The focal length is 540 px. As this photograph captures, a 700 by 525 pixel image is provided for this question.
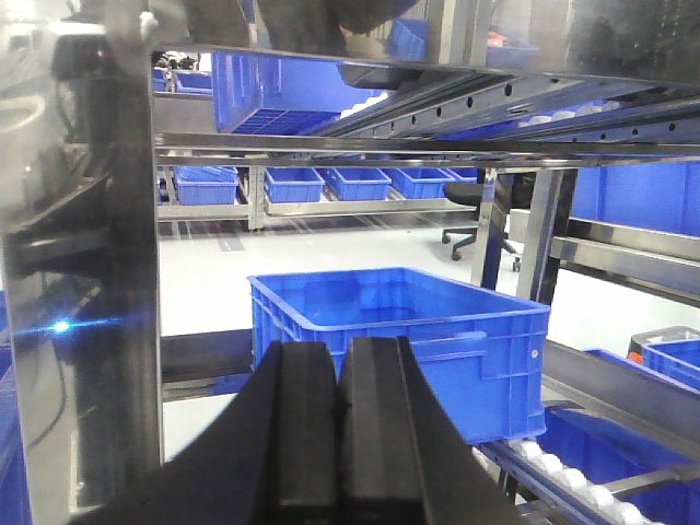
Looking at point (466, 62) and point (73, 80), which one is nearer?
point (73, 80)

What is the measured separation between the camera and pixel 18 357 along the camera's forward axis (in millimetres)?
141

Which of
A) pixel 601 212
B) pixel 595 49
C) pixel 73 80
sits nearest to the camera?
pixel 73 80

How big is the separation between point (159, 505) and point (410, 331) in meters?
0.58

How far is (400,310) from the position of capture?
1.03 m

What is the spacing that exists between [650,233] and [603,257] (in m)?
0.08

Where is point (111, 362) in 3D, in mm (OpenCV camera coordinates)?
(-66, 36, 154)

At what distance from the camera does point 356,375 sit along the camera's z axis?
101 mm

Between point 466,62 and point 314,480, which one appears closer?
point 314,480

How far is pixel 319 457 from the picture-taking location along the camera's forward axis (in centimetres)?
8.3

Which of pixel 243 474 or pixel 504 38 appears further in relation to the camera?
pixel 504 38

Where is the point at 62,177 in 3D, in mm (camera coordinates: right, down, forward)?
(-71, -15, 136)

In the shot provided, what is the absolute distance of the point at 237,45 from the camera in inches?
6.48

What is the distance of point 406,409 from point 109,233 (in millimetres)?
96

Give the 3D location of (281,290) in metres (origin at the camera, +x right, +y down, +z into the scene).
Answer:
(-0.110, 0.096, 0.958)

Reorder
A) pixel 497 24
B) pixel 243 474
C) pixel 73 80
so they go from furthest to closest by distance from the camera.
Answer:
pixel 497 24 → pixel 73 80 → pixel 243 474

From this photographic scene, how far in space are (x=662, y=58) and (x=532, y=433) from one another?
1.853ft

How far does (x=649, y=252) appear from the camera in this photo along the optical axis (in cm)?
92.6

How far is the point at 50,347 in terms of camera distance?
5.70 inches

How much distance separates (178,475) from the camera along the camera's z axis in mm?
72

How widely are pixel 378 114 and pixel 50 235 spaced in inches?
19.42

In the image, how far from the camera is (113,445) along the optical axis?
0.16m

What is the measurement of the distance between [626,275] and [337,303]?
495 millimetres
